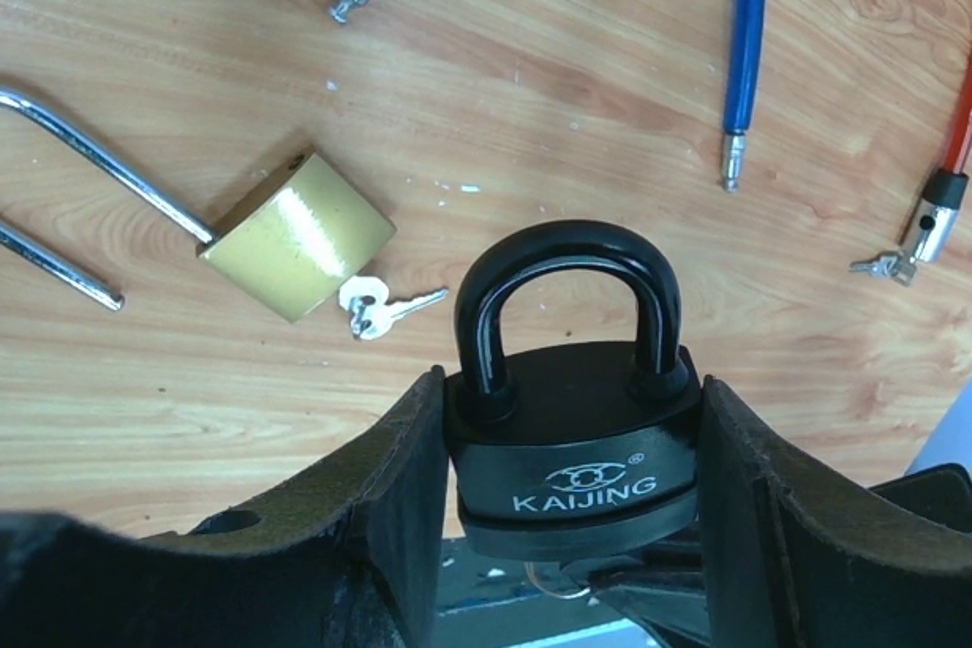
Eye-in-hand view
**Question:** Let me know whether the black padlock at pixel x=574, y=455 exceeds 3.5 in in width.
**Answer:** no

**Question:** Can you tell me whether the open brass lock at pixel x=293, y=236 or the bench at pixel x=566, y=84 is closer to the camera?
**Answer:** The open brass lock sits closer.

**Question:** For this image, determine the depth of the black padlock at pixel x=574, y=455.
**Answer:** I'd estimate 5.0 in.

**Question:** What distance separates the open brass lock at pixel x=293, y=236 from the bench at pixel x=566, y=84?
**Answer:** 5.0 in

